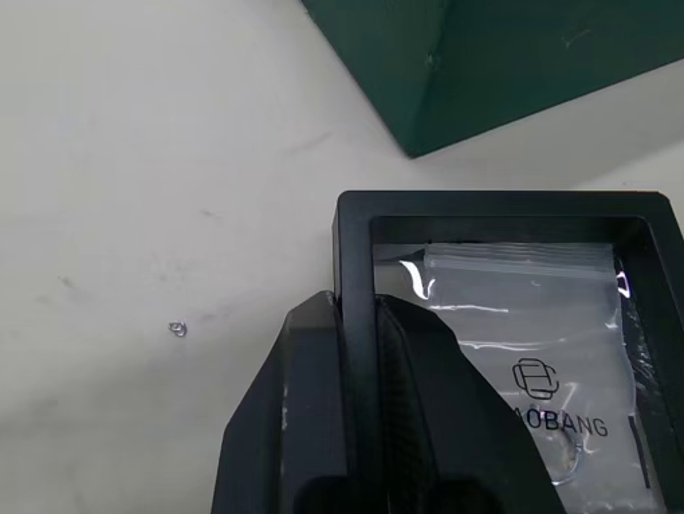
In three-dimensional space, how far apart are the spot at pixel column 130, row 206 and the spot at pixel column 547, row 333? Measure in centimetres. 9.9 centimetres
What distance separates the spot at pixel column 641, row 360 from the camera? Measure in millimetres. 99 millimetres
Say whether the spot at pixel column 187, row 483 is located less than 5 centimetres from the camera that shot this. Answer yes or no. no
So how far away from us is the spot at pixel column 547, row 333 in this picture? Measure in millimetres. 101 millimetres
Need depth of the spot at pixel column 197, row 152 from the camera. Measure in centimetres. 13.7 centimetres
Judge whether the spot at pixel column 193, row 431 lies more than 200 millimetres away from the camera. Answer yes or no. no
